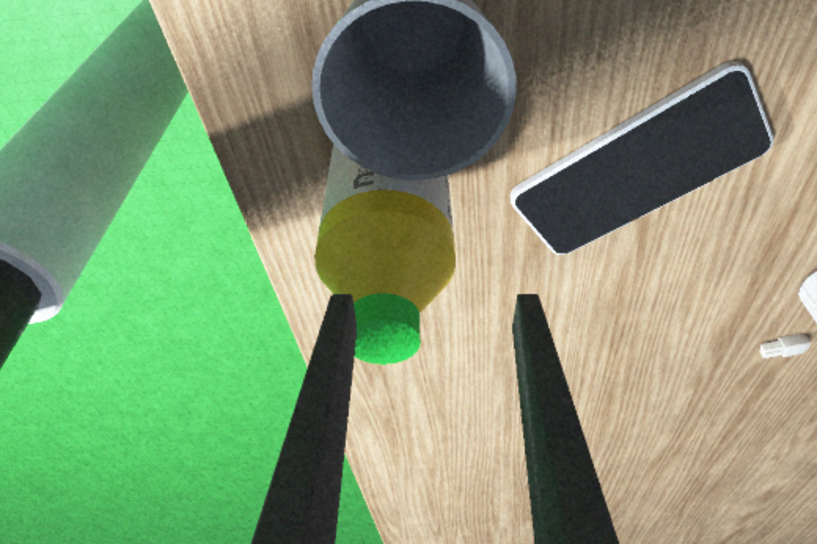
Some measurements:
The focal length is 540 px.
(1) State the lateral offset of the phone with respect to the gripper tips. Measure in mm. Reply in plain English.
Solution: 127 millimeters to the right or so.
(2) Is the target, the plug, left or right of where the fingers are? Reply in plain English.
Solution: Confirmed: right.
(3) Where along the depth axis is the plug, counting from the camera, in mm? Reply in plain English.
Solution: 456 millimeters.
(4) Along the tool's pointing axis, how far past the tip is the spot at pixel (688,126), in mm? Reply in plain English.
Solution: Looks like 184 millimeters.
